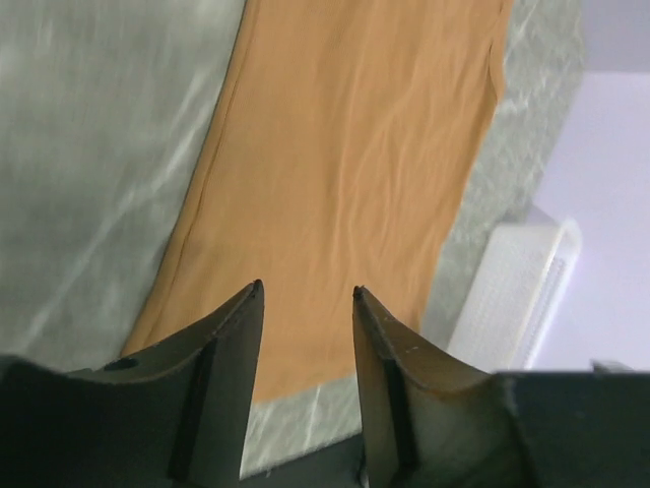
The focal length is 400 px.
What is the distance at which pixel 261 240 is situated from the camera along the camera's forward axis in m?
0.28

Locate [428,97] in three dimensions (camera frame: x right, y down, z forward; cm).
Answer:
(10.0, -14.3, 38.0)

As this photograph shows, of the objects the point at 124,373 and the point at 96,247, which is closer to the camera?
the point at 124,373

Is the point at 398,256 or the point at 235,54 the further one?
the point at 398,256

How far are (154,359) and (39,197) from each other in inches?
5.54

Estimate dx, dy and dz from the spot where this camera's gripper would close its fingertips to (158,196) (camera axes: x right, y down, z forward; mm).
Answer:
(-83, -45, 65)

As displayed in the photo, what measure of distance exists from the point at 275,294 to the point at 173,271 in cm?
9.4

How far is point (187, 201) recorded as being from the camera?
22.8cm

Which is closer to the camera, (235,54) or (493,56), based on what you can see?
(235,54)

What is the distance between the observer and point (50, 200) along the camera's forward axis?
0.18 meters

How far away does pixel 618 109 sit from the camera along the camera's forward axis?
75.6cm

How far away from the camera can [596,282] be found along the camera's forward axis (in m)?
0.73

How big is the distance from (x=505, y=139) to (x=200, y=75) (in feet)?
1.61

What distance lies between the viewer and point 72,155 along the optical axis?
7.01 inches

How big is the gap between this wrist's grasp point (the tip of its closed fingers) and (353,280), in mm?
242

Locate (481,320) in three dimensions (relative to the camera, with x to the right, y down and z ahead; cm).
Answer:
(24.5, 11.5, 61.3)

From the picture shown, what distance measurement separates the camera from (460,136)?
45.4 cm

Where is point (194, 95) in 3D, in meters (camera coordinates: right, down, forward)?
(-0.069, -0.081, 0.211)

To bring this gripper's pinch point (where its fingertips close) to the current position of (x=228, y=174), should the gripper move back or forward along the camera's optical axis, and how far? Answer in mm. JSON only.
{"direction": "forward", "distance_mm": 93}

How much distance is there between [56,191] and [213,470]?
0.15 metres

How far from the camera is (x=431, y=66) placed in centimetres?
36.6

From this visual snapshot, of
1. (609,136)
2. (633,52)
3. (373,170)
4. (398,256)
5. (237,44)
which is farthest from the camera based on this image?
(609,136)

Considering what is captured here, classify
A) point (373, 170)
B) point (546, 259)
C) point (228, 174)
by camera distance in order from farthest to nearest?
point (546, 259) → point (373, 170) → point (228, 174)

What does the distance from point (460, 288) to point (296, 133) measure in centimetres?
45.3

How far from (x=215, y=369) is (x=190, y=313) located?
0.18 metres

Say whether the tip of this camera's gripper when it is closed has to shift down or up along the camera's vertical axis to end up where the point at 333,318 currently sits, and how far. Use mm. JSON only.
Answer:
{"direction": "down", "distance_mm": 52}

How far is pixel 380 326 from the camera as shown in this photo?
102 mm
